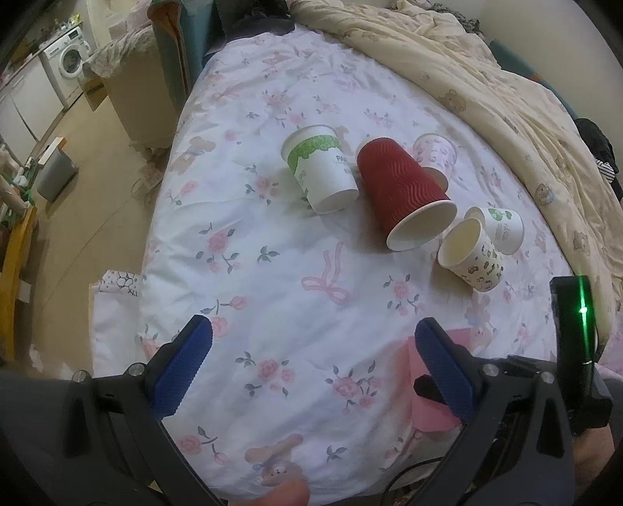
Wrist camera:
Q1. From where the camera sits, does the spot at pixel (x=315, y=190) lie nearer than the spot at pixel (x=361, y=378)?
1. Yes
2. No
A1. 2. No

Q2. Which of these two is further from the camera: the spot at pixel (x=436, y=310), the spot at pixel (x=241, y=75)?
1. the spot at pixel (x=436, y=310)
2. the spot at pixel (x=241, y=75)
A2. 2. the spot at pixel (x=241, y=75)

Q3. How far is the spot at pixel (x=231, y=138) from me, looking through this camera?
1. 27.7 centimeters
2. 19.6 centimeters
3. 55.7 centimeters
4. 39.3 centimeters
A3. 1. 27.7 centimeters

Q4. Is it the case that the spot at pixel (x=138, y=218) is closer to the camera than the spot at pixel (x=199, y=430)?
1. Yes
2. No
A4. 2. No

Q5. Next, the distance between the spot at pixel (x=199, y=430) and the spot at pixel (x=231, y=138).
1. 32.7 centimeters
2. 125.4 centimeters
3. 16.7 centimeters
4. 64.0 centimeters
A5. 1. 32.7 centimeters

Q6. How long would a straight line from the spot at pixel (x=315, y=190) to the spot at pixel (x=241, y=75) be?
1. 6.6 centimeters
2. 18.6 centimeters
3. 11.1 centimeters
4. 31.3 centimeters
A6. 4. 31.3 centimeters

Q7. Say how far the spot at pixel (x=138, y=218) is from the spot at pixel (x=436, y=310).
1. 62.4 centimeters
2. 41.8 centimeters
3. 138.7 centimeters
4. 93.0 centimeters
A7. 4. 93.0 centimeters

